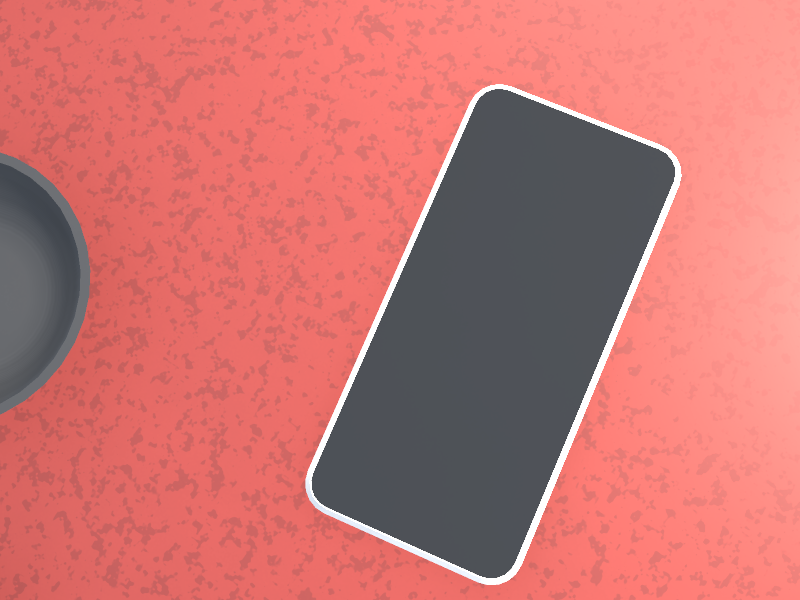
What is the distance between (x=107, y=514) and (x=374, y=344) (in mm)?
98

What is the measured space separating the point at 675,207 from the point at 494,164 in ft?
0.190

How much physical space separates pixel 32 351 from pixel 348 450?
0.105 m

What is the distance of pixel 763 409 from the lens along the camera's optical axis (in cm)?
37.7

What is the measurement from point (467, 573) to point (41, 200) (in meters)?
0.173

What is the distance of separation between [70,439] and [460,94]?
16.4 cm

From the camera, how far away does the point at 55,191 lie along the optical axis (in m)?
0.380

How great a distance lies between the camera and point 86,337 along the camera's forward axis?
397 millimetres

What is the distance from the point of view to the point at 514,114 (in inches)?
15.32

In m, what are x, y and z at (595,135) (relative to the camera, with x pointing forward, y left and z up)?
(0.386, -0.060, 0.051)

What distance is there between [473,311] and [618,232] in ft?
0.165

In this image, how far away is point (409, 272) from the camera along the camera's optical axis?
38.4 cm

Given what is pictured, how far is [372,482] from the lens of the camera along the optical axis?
0.374 m

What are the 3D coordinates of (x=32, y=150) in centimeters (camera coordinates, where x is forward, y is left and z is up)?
(40.8, 12.0, 4.9)

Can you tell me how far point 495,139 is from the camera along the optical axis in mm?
388

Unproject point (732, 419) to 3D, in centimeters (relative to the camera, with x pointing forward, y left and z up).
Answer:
(37.8, -10.0, -3.6)

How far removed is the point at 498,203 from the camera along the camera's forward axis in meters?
0.385

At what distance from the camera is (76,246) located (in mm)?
377
